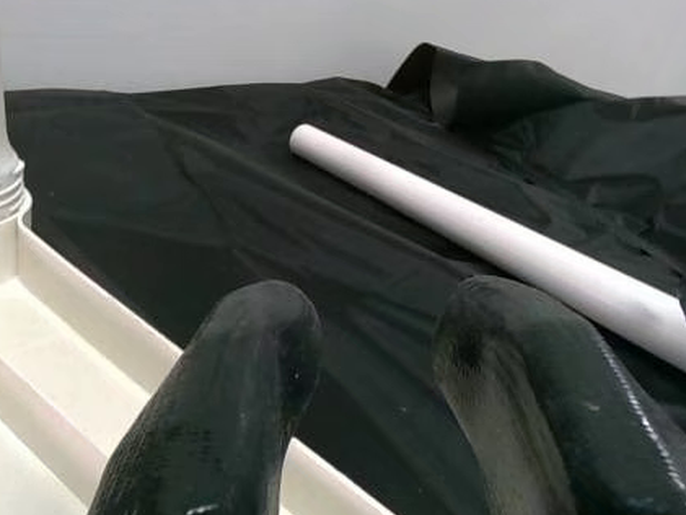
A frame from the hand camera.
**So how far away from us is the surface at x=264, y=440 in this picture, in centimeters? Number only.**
6.5

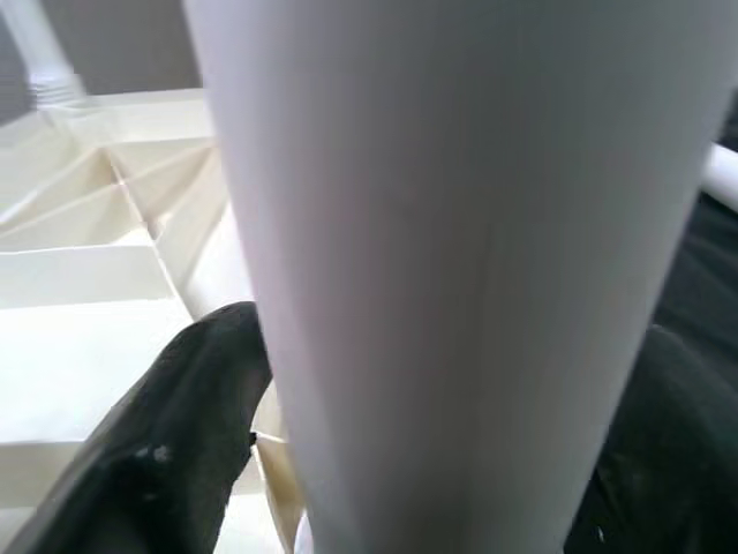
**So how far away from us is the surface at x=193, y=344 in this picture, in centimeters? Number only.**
7.0

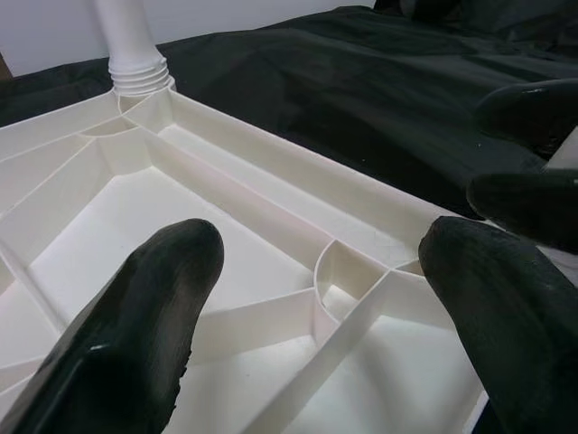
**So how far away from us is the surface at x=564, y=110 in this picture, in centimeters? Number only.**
14.3

